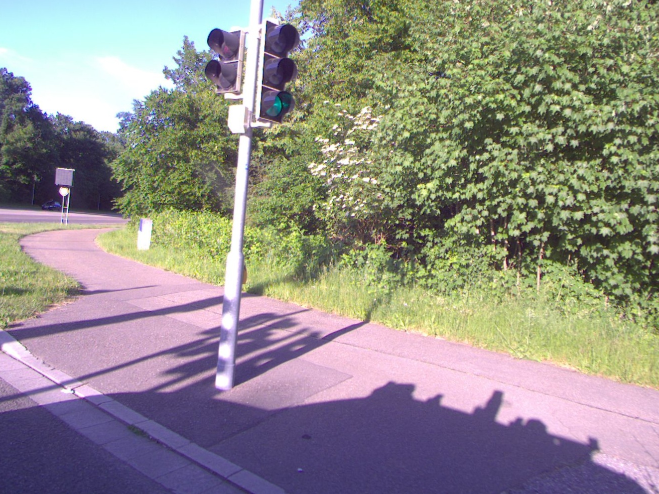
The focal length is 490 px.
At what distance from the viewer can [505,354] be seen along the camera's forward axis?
6726 mm

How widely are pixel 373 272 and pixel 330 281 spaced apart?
3.30 feet

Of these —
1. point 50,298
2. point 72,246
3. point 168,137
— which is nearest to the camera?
point 50,298

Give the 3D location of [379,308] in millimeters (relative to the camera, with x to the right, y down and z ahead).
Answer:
(819, 963, 8082)

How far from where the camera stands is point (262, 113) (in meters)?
4.19

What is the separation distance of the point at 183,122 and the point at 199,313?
18803 millimetres

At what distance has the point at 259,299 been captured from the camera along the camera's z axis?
358 inches

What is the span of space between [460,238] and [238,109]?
633 centimetres

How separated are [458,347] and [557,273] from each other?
12.4ft

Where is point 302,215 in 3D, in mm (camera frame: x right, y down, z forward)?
(-881, -967, 15935)

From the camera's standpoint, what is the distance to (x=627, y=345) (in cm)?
634

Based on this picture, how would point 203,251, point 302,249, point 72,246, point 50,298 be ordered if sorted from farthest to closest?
point 72,246
point 203,251
point 302,249
point 50,298

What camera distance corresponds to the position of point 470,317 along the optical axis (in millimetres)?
7808

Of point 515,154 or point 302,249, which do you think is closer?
point 515,154

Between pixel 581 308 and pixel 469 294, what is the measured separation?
5.94 feet

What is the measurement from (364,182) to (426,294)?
10.4 feet

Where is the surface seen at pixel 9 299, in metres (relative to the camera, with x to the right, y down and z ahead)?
(-4.48, 0.71, 6.88)

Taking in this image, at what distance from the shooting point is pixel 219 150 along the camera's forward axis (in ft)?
76.7

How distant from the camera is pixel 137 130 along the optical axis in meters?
23.8

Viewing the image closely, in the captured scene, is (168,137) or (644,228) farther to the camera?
(168,137)

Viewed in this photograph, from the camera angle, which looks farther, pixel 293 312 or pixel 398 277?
pixel 398 277

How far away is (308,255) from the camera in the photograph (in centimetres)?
1238

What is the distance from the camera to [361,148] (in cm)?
1327
